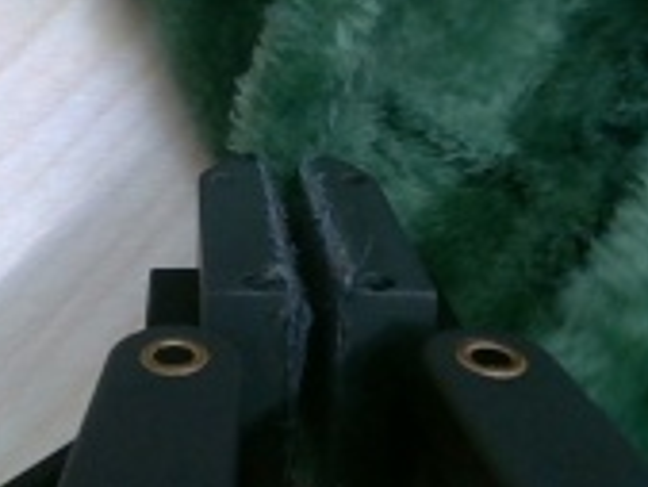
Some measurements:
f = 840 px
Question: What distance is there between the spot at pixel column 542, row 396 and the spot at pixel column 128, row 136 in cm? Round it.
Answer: 9 cm

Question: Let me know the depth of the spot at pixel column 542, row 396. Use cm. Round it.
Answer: 7 cm

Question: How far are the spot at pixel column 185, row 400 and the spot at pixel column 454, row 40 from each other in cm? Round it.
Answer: 10 cm

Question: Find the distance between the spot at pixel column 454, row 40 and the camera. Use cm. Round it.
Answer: 15 cm

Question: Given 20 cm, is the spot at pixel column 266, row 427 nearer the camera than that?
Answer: Yes

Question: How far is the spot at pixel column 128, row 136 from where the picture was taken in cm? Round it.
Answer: 14 cm

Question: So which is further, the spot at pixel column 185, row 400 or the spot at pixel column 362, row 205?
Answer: The spot at pixel column 362, row 205

